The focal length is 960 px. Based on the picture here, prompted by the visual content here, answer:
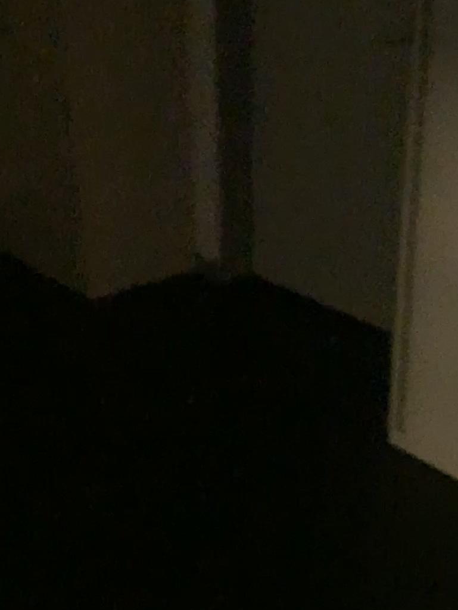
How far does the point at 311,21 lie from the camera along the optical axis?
3.31 metres

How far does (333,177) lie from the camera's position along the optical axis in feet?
11.2

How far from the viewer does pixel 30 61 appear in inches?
142

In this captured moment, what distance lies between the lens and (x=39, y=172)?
12.4ft

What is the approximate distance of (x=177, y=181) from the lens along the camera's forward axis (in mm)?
3837

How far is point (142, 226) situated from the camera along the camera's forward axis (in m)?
3.82

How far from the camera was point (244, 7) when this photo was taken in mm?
3526

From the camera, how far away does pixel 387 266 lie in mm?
3338
